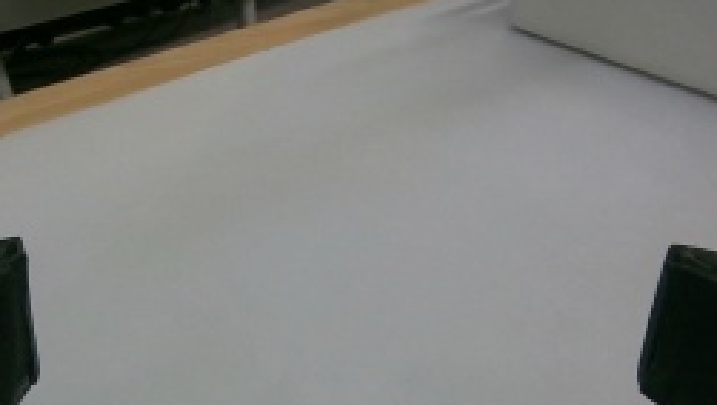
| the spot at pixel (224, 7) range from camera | 2.31m |
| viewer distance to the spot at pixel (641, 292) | 0.27m |
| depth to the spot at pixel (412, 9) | 0.53m |
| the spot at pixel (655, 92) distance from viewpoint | 0.42m |
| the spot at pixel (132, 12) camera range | 2.14m |
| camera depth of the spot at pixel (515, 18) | 0.49m |
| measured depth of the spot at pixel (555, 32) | 0.47m |
